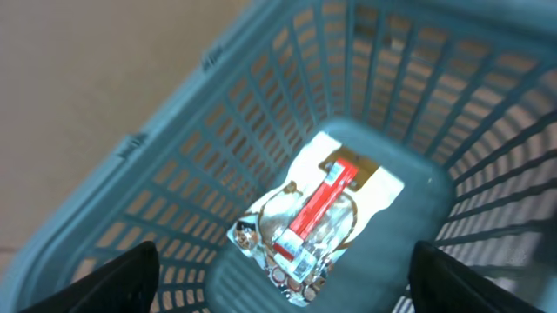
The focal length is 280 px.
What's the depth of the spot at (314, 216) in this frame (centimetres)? 40 cm
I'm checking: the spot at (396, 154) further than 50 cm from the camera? nope
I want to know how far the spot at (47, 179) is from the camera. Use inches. 12 in
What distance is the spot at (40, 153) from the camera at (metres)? 0.28 m
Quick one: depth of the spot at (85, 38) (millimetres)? 267 mm
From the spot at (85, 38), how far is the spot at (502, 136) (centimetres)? 41 cm
